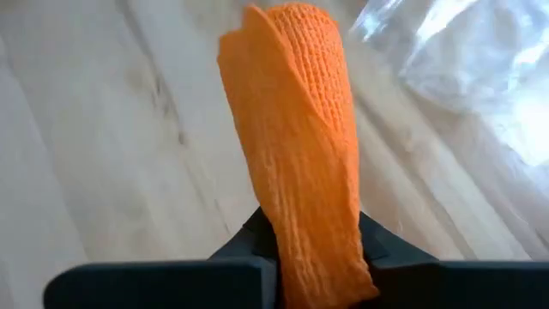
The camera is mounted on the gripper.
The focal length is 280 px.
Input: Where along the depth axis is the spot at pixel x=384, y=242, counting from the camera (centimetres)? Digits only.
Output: 6.7
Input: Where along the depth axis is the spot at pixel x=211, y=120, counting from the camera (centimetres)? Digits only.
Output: 21.1
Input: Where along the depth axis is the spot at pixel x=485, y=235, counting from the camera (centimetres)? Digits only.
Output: 20.1
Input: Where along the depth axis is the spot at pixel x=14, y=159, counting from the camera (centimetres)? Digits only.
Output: 19.3
